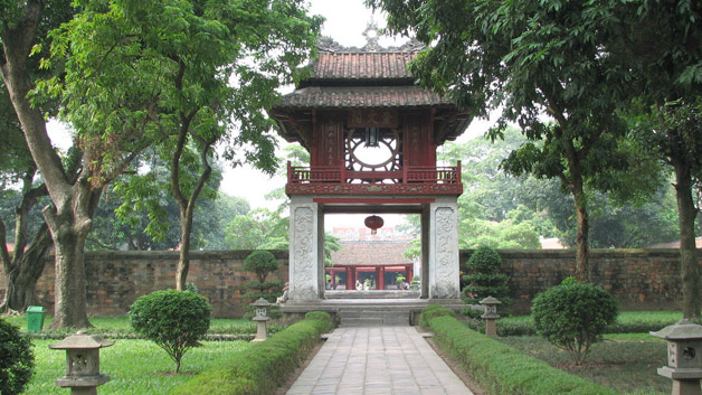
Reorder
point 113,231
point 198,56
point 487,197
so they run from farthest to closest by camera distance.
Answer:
point 487,197 → point 113,231 → point 198,56

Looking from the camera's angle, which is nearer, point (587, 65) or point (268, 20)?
point (587, 65)

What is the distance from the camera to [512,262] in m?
18.5

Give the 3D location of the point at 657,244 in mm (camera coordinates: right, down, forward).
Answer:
(15076, 2307, 28953)

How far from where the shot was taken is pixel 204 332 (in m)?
7.94

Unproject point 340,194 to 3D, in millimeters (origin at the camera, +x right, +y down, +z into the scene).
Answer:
(-267, -84, 14828)

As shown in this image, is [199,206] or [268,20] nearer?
[268,20]

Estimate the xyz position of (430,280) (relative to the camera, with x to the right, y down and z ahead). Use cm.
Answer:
(200, 207, 1475)

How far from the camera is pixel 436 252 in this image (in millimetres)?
14766

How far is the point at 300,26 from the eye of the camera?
41.7ft

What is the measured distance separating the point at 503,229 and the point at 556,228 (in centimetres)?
408

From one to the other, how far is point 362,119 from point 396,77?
146 centimetres

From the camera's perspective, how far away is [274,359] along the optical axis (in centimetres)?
681

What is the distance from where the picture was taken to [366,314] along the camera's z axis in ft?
49.2

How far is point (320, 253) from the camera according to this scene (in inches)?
619

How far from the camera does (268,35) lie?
41.9 feet

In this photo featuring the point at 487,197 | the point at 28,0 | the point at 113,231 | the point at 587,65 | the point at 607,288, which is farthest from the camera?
the point at 487,197

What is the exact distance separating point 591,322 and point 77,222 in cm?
1081

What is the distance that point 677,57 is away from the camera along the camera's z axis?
6340 mm

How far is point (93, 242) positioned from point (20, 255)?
829 centimetres

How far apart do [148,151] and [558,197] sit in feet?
61.3

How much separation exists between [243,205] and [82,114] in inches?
1455

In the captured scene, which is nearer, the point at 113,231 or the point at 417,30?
the point at 417,30
